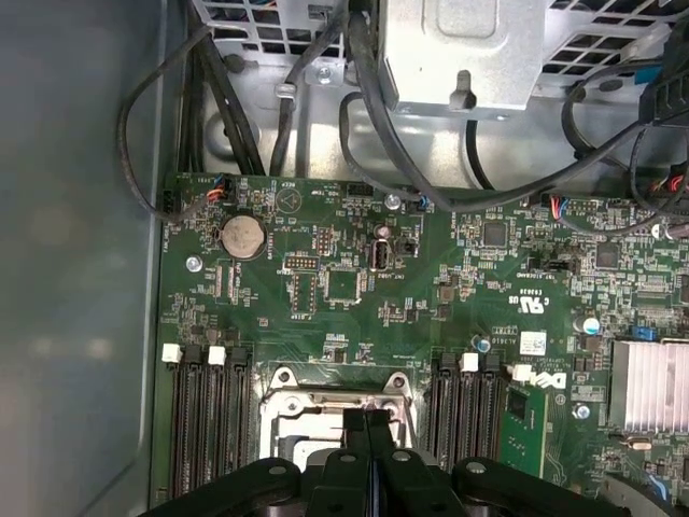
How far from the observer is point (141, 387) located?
197 millimetres

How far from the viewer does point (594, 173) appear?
0.739 feet

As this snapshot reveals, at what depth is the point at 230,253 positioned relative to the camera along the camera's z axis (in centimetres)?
20.1

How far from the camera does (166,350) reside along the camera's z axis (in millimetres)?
188

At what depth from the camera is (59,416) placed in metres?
0.14

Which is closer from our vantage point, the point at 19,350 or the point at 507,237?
the point at 19,350

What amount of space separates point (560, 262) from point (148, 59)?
21.0 centimetres

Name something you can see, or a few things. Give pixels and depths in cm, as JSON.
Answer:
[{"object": "finned heatsink", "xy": [648, 381], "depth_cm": 20.2}]

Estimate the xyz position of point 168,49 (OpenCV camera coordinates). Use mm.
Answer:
(-82, -102, 201)

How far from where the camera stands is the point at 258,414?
206 millimetres

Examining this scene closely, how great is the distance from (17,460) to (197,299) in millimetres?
98

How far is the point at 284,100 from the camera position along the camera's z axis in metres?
0.22

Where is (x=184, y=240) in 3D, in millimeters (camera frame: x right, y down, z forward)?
(-76, -11, 206)

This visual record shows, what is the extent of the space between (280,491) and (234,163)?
16.6 centimetres

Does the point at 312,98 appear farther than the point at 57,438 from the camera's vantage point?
Yes

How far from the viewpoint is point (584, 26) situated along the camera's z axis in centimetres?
17.4

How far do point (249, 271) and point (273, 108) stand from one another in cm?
8.9

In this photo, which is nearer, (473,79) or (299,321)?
(473,79)
